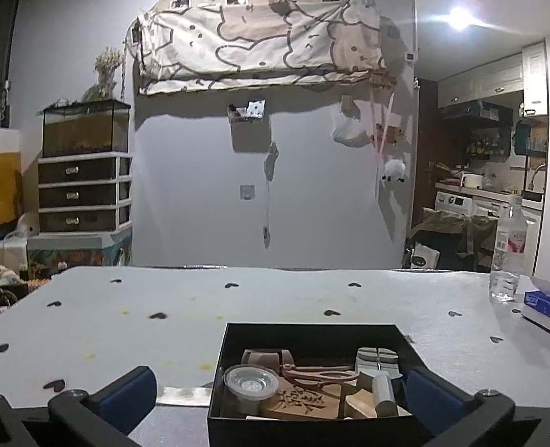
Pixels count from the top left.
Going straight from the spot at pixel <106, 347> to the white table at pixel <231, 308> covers 23.4 cm.
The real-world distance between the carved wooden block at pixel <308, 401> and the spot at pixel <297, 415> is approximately 2.4 cm.
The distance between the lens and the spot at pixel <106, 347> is 47.2 cm.
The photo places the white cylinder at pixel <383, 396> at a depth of 31.1 cm.
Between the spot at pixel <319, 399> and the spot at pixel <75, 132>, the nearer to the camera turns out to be the spot at pixel <319, 399>.
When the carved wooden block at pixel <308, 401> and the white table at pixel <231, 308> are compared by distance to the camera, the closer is the carved wooden block.
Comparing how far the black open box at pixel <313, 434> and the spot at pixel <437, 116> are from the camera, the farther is the spot at pixel <437, 116>.
